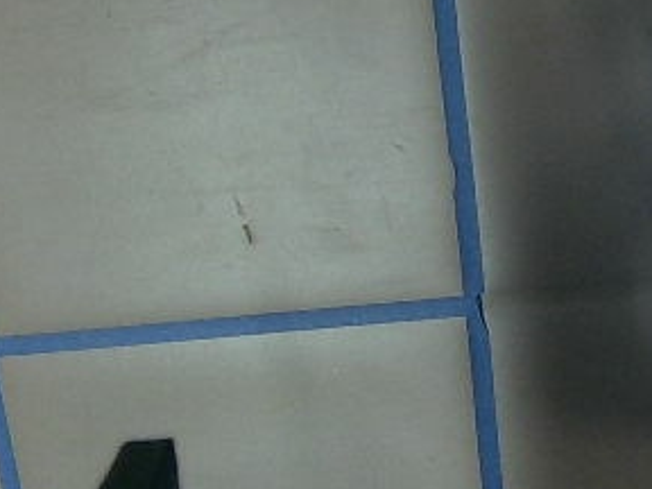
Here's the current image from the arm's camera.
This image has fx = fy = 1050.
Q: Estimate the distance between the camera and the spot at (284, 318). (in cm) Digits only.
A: 50.5
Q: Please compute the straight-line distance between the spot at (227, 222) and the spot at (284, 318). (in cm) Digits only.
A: 5.3
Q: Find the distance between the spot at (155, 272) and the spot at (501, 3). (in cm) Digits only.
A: 20.6
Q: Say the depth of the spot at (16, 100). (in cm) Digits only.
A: 49.1
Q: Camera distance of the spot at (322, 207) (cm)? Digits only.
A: 48.6
